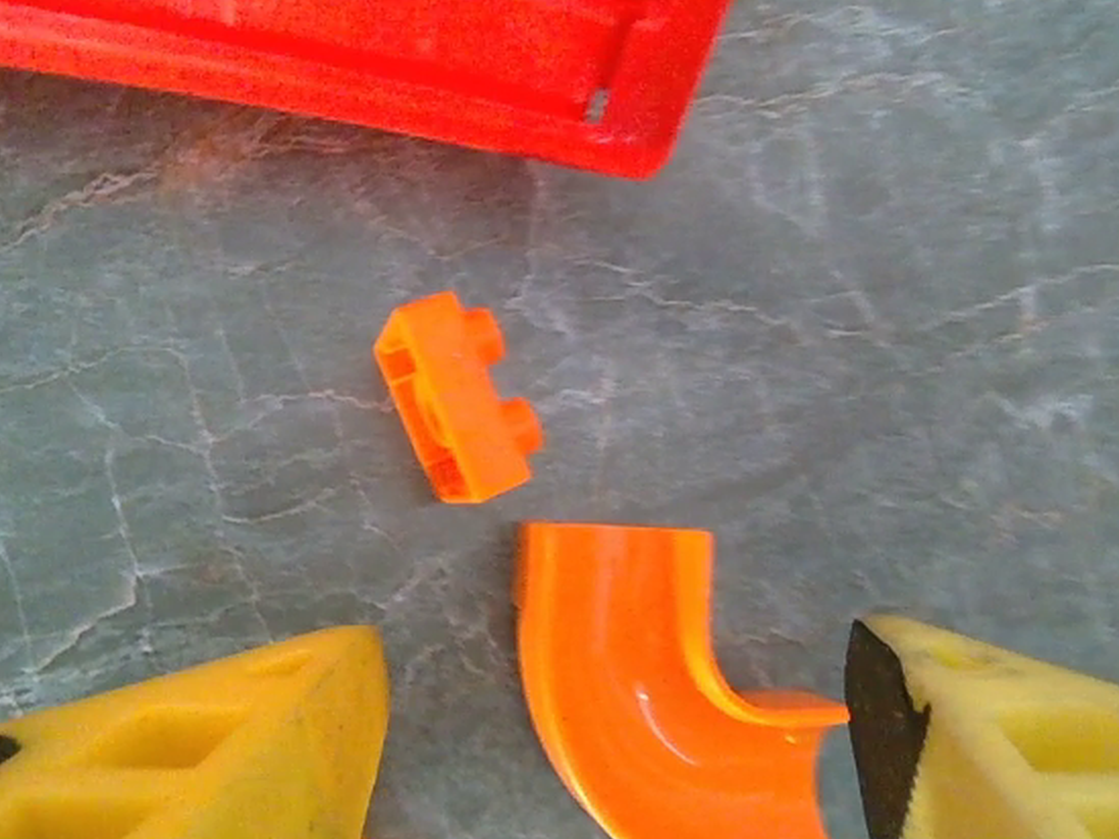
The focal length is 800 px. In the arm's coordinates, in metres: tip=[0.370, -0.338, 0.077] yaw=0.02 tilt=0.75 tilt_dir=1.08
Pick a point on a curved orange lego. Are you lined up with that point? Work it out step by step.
Curved orange lego: at (643, 691)
Spot straight below the gripper: (479, 611)
Gap right in the image ~ 0.027 m
Gap up in the image ~ -0.014 m
Image right, in the arm's axes = (cos(yaw), sin(yaw)) = (cos(0.02), sin(0.02)) = (1.000, 0.020)
Image up, in the arm's axes = (-sin(yaw), cos(yaw)) = (-0.020, 1.000)
Move = gap right * image right + gap up * image up = 0.027 * (1.000, 0.020) + (-0.014) * (-0.020, 1.000) = (0.027, -0.013) m
Target = tip + move = (0.370, -0.338) + (0.027, -0.013) = (0.397, -0.351) m
Length of the move = sqrt(0.027**2 + (-0.013)**2) = 0.030 m
Lined up (within 0.02 m)? 0.030 >= 0.02, so no
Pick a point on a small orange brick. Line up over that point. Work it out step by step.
Small orange brick: at (455, 396)
Spot straight below the gripper: (479, 611)
Gap right in the image ~ -0.012 m
Gap up in the image ~ 0.035 m
Image right, in the arm's axes = (cos(yaw), sin(yaw)) = (cos(0.02), sin(0.02)) = (1.000, 0.020)
Image up, in the arm's axes = (-sin(yaw), cos(yaw)) = (-0.020, 1.000)
Move = gap right * image right + gap up * image up = -0.012 * (1.000, 0.020) + 0.035 * (-0.020, 1.000) = (-0.013, 0.035) m
Target = tip + move = (0.370, -0.338) + (-0.013, 0.035) = (0.357, -0.303) m
Length of the move = sqrt((-0.013)**2 + 0.035**2) = 0.037 m
Already lined up (within 0.02 m)? 0.037 >= 0.02, so no
